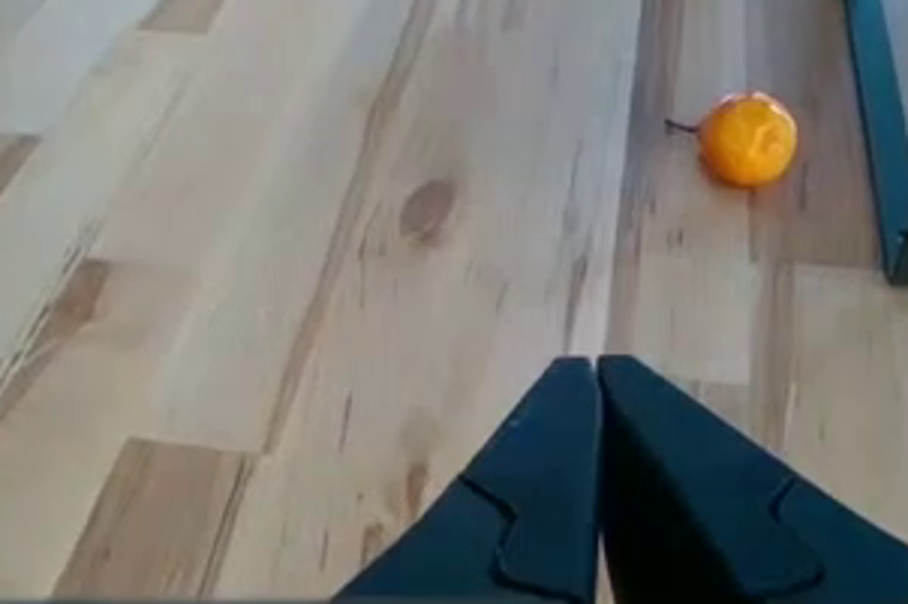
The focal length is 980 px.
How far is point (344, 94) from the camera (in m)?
0.383
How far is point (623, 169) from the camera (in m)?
0.350
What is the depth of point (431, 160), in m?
0.356
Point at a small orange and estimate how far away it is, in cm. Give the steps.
Pixel: (744, 142)
Endpoints: (700, 161), (794, 120)
Apparent span = √((794 − 700)² + (161 − 120)²) = 103 px
Actual span ≈ 3.4 cm
Distance from the camera = focal length × actual span / apparent span = 980 × 3.4 / 103 = 32.3 cm
